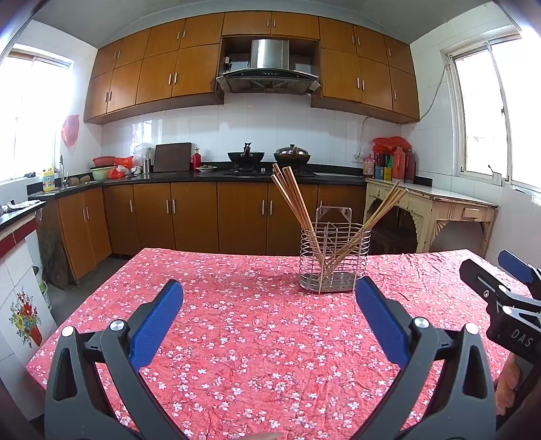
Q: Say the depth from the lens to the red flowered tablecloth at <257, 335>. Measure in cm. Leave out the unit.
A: 27.7
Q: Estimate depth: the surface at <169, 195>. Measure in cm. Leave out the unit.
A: 145.9
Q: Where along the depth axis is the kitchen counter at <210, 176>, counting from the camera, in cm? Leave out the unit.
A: 147.1
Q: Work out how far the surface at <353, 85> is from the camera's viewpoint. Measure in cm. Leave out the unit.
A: 145.0
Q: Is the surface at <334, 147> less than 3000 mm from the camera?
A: Yes.
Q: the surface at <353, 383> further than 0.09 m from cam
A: Yes.
